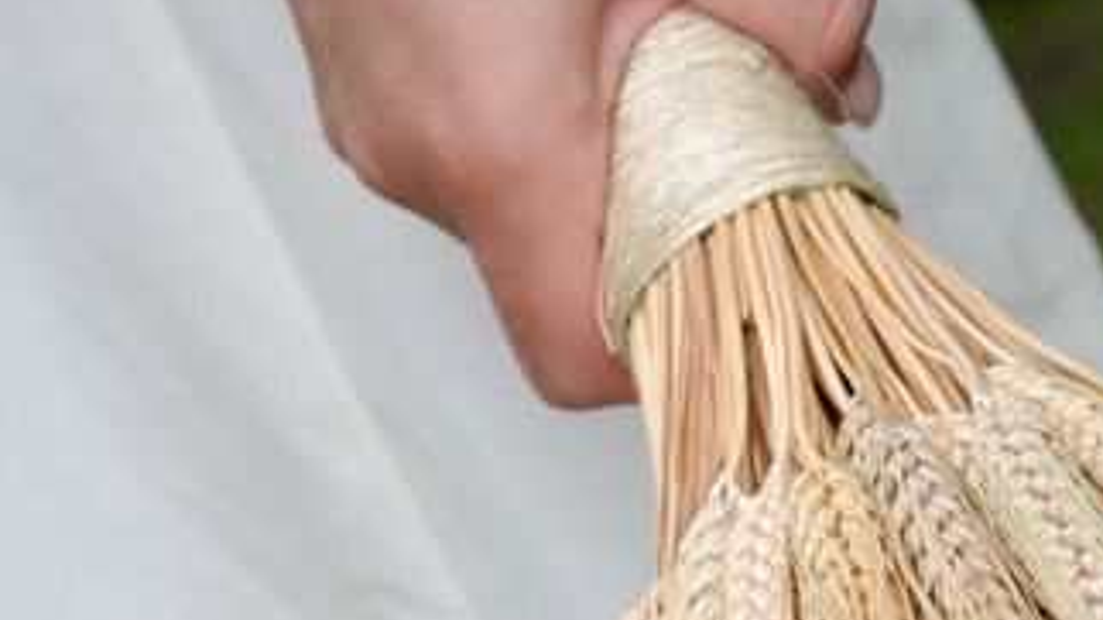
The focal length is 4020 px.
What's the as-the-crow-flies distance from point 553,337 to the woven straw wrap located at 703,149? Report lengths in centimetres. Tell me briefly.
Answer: Best guess: 5.1 cm.
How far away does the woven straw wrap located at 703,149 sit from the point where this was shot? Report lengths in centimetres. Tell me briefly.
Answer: That's 68.7 cm.
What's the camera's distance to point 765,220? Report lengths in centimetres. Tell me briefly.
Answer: Depth: 69.1 cm.
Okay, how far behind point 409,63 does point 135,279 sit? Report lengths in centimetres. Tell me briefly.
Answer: Point 135,279 is farther by 11.8 cm.
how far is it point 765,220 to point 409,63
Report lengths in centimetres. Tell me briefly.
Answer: About 6.9 cm.
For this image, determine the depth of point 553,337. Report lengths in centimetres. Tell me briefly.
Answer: Depth: 71.9 cm.
